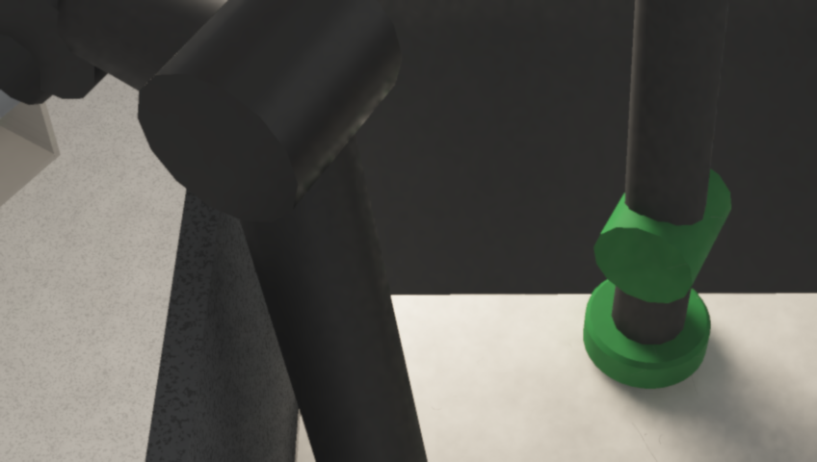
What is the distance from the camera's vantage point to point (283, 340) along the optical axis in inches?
30.60

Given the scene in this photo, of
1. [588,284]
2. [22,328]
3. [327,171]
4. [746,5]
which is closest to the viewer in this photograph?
[327,171]

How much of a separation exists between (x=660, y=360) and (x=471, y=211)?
50.2 centimetres

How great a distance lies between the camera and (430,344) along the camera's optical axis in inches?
48.96

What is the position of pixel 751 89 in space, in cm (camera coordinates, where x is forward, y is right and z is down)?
(150.7, 35.5, -14.6)

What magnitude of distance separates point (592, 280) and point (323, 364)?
100.4cm

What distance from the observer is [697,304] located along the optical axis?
4.009ft

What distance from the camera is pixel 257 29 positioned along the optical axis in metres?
0.65

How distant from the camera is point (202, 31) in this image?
0.66m

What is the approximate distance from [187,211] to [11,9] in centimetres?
18.5

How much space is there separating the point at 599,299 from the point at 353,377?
484 millimetres

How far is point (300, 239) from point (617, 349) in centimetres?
54.2

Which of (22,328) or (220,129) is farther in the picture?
(22,328)

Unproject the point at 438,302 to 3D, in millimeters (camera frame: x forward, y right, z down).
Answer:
(1273, 27, 63)

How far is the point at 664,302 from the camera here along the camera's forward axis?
1124mm

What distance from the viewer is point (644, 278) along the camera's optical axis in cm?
111.6

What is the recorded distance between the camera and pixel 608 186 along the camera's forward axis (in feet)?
5.31

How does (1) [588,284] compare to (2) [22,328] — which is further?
(2) [22,328]

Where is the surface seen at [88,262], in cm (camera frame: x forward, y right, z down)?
(225.2, -49.6, 4.9)

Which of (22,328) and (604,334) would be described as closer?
(604,334)

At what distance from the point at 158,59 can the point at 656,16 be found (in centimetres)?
37.3

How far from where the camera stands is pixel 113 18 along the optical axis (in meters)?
0.77

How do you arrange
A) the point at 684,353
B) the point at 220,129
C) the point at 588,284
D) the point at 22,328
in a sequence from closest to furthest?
the point at 220,129 → the point at 684,353 → the point at 588,284 → the point at 22,328
